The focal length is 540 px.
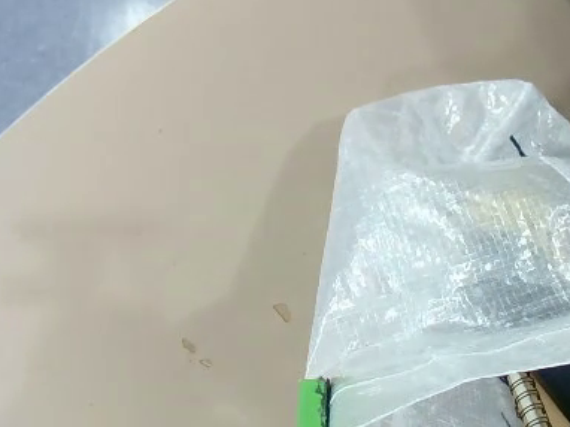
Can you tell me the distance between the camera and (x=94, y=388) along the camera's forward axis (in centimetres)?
30.4

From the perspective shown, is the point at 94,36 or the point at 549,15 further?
the point at 94,36

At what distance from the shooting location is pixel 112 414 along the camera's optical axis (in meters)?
0.305

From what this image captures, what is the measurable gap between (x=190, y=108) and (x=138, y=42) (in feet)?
0.177

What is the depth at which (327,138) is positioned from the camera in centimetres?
32.1

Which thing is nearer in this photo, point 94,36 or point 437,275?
point 437,275

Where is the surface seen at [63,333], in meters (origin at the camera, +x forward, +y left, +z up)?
(0.303, 0.135, -0.069)

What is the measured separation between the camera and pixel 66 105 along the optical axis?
0.308 m

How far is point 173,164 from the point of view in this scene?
31.3 cm

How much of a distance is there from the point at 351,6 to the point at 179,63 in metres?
0.111

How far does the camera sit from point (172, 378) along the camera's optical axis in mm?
309

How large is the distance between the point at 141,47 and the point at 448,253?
8.79 inches

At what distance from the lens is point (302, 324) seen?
317 mm

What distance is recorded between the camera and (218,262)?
0.314 m

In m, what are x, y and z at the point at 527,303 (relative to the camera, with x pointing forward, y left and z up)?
(0.175, -0.085, -0.031)

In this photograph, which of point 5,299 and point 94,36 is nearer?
point 5,299

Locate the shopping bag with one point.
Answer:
(431, 173)

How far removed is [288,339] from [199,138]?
5.12 inches
